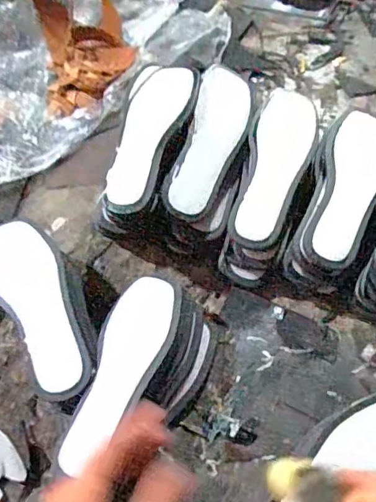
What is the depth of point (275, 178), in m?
0.621
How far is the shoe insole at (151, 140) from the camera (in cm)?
60.3
